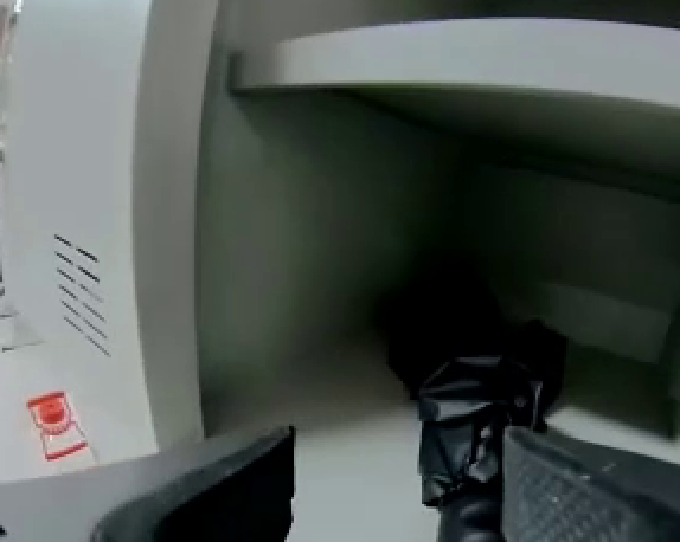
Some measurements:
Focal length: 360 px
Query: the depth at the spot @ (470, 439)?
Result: 0.153 m
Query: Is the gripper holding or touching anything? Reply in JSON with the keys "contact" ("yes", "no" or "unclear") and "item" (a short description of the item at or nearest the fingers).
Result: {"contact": "unclear", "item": "crinkled, shiny black item"}
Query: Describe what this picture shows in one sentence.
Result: A gripper with two dark fingers reaches into a shadowy, light-colored shelf compartment where a crinkled, shiny black item lies, with a white panel bearing dark slits and a red marking on the left.
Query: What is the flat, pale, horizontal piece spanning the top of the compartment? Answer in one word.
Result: Shelf
